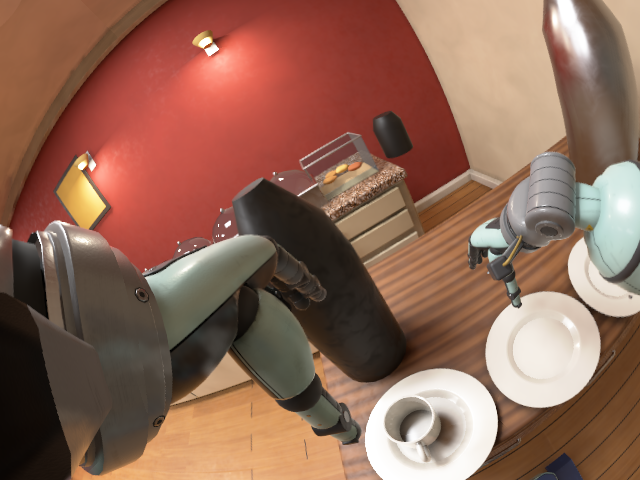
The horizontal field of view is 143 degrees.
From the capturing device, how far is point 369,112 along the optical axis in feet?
6.602

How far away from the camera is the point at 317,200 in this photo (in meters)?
1.322

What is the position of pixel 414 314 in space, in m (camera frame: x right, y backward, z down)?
(0.242, -0.607, 0.191)

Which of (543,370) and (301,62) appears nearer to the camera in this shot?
(543,370)

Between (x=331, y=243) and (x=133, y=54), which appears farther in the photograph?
(x=133, y=54)

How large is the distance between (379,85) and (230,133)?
1.344 meters

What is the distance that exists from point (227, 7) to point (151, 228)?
2.172 m

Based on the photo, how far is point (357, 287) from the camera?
1.343 ft

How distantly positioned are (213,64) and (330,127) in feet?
3.773

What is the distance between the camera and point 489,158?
6.378 ft

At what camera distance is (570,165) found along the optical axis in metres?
0.145

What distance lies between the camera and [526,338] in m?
0.378

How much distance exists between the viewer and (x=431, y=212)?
7.703ft

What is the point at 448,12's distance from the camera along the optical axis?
46.12 inches

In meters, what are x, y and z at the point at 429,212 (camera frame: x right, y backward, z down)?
(1.081, -2.366, -0.272)

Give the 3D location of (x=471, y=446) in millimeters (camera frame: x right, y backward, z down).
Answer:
(261, -284, 356)

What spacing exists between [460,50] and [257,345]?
7.453 feet

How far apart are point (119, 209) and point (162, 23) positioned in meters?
1.825

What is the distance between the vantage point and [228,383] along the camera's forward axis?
1.766 m

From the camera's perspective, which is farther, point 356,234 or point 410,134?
point 410,134

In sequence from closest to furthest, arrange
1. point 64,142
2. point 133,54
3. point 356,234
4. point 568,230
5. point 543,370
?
1. point 568,230
2. point 543,370
3. point 356,234
4. point 133,54
5. point 64,142

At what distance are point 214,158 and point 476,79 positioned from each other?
2.262 meters

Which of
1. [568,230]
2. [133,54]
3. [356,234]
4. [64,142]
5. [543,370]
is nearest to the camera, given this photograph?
[568,230]
